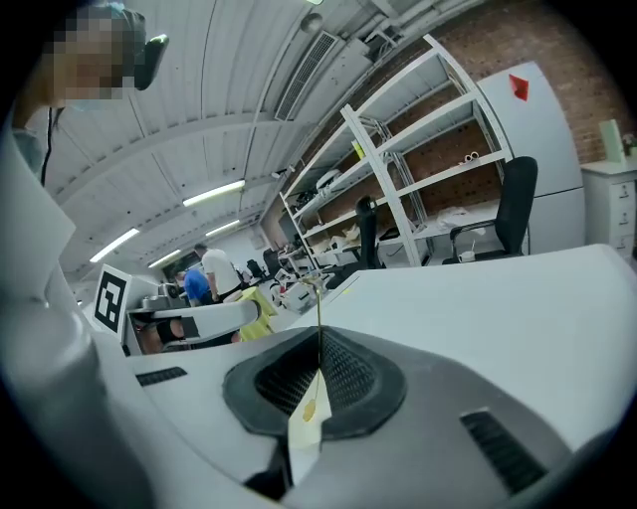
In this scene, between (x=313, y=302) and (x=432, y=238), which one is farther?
(x=313, y=302)

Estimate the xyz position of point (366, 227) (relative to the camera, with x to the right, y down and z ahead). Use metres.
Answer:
(0.382, -0.206, 1.178)

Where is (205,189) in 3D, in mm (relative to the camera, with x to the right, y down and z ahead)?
(-2487, -1377, 2657)

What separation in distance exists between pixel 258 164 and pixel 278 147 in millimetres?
608

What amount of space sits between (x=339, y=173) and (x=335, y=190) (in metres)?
0.293

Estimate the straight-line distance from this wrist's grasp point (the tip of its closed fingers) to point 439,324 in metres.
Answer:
0.266

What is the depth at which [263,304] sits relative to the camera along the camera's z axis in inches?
66.33

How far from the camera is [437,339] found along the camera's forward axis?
0.195 metres

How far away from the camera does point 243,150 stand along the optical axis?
88.18 inches

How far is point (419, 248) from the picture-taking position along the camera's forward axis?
1807mm

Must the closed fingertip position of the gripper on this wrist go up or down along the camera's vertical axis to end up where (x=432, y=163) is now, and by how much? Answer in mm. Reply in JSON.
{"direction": "up", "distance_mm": 1041}

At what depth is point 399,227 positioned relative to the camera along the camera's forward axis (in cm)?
133.9

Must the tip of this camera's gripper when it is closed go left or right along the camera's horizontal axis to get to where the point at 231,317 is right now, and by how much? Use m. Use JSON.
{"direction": "left", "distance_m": 0.084}

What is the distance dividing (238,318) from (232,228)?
5958mm

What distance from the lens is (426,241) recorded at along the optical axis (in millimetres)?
1684

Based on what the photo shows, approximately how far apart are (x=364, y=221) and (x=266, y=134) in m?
2.445

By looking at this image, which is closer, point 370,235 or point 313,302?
point 370,235

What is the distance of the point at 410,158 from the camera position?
4.711 ft

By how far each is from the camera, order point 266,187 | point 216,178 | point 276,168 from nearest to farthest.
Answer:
point 216,178 < point 276,168 < point 266,187

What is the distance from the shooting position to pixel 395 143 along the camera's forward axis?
1.031m

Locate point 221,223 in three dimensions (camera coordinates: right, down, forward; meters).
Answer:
(-3.350, -1.000, 4.527)

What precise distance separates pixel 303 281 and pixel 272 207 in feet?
11.068

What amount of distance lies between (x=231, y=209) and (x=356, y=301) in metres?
5.315

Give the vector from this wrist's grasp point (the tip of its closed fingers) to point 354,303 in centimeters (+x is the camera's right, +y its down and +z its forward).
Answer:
(11.0, 9.7, 31.2)

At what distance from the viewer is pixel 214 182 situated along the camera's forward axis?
8.614ft

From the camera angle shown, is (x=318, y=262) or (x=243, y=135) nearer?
(x=243, y=135)

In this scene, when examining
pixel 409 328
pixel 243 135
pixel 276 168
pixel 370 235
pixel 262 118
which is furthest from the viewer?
pixel 276 168
